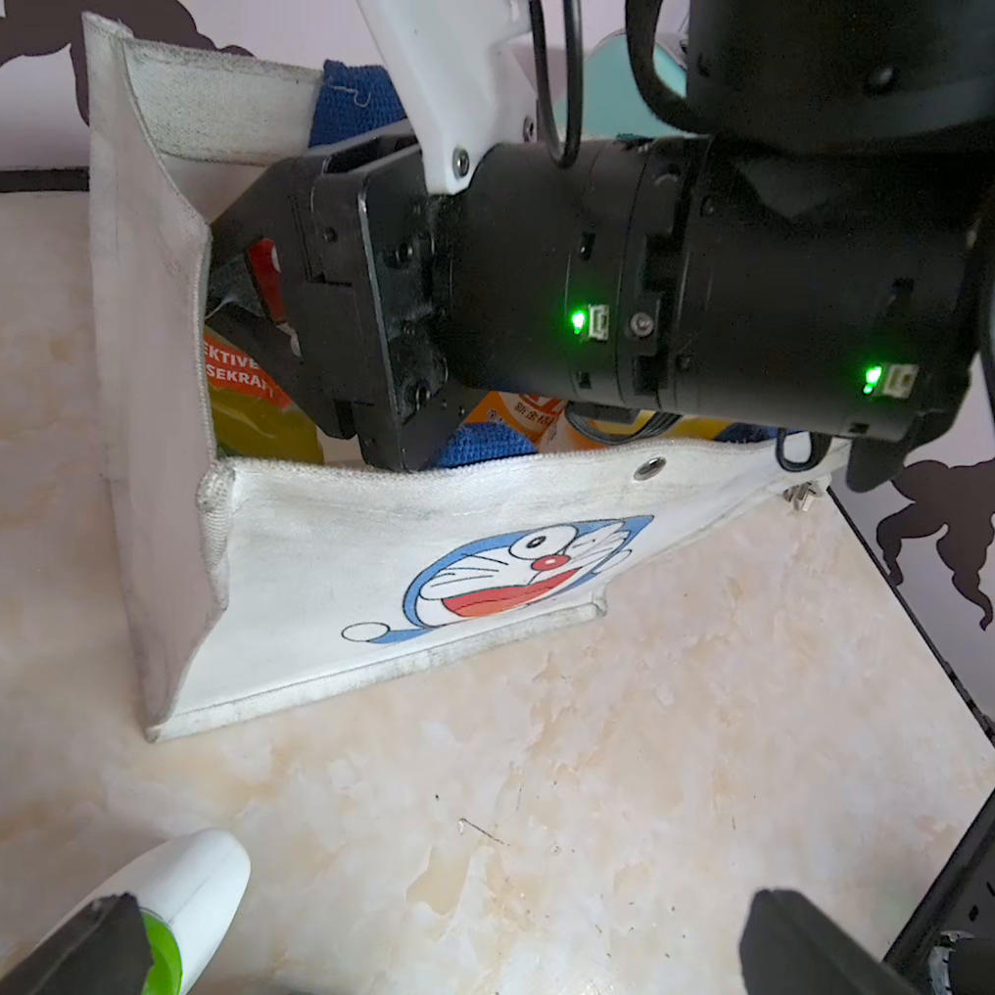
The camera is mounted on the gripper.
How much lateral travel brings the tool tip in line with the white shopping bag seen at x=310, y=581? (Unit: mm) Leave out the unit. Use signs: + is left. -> 44
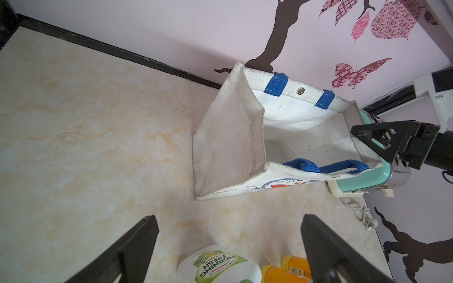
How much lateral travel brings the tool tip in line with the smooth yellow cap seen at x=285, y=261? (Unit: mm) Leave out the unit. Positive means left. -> -139
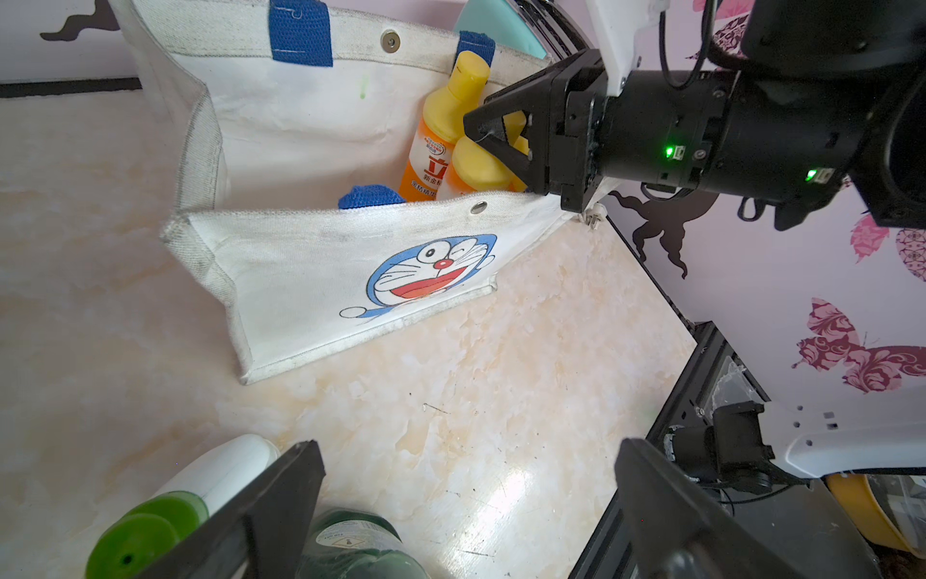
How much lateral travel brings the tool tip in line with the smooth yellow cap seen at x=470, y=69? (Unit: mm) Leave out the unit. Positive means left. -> -4
